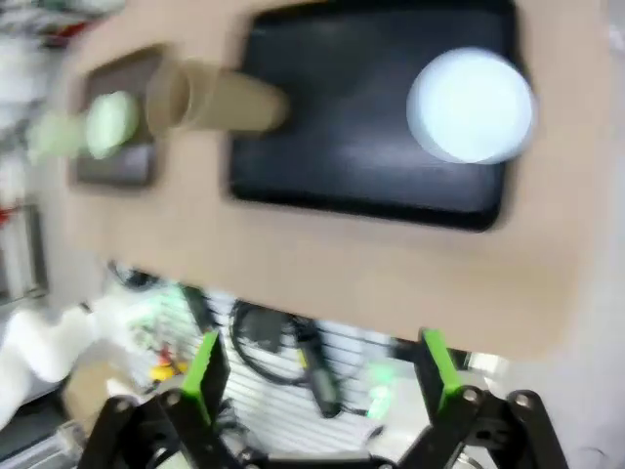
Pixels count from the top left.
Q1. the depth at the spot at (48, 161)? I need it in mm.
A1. Roughly 2796 millimeters

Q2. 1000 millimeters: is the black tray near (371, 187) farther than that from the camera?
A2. No

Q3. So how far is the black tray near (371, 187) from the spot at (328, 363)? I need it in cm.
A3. Roughly 39.6 centimeters

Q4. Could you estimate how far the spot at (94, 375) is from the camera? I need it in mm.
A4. Roughly 2410 millimeters

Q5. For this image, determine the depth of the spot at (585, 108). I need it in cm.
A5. Roughly 29.7 centimeters

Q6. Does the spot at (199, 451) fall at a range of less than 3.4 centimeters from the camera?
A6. No

